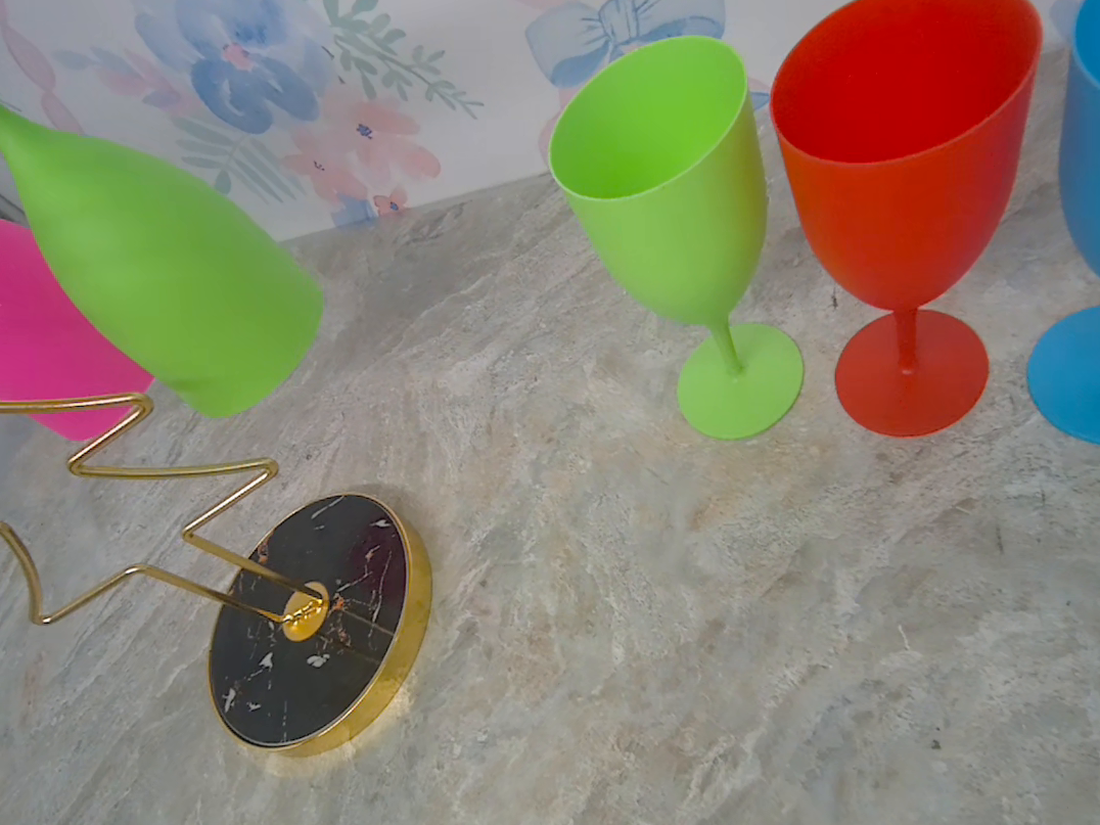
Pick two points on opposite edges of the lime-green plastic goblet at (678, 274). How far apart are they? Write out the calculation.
Real size ≈ 18.4 cm
Endpoints: (634, 51), (710, 435)
Size in pixels = √((710 − 634)² + (435 − 51)²) = 391 px
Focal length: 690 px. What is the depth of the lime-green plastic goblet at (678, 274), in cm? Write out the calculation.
Depth = focal length × real size ÷ size in pixels = 690 × 18.4 ÷ 391 = 32.5 cm
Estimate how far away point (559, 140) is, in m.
0.284
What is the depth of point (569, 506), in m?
0.411
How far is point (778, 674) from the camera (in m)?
0.326
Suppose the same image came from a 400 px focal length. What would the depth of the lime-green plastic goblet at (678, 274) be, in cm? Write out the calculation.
Depth = focal length × real size ÷ size in pixels = 400 × 18.4 ÷ 391 = 18.8 cm
